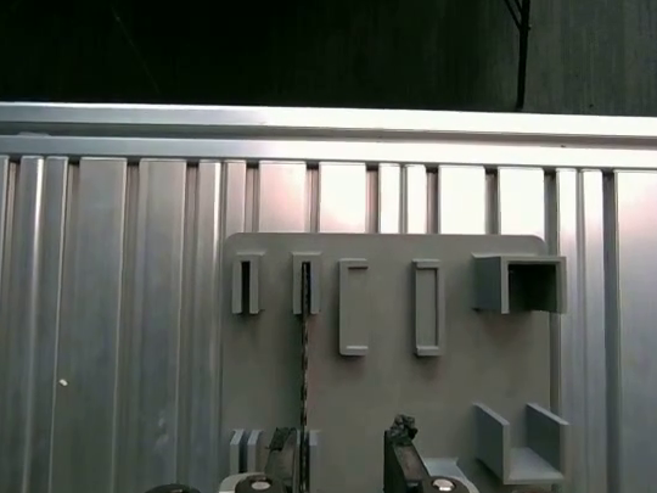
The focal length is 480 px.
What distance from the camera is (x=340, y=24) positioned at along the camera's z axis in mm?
1156

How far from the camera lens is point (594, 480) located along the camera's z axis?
0.318 m

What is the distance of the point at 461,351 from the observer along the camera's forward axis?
311 mm

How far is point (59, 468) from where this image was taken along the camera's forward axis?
298mm

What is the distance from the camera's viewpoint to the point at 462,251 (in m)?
0.314

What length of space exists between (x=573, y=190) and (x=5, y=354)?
38.6 centimetres

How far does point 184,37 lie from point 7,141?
945 millimetres

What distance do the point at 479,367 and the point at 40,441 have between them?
284 millimetres

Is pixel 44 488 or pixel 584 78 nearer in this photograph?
pixel 44 488

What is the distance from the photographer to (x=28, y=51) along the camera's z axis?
111.1 centimetres

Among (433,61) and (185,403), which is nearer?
(185,403)

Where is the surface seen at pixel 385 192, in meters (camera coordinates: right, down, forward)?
(0.037, -0.035, 0.319)

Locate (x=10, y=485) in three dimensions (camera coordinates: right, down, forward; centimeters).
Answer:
(-20.2, 15.2, 29.6)

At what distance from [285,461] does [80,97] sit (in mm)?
1214

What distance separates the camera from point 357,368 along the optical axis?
1.005ft

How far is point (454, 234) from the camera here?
0.315 m

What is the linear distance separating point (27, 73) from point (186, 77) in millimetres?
387

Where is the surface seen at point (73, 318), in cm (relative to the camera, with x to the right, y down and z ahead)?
(-16.4, 4.6, 30.2)

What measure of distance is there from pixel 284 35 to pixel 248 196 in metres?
0.958

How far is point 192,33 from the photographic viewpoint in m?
1.133
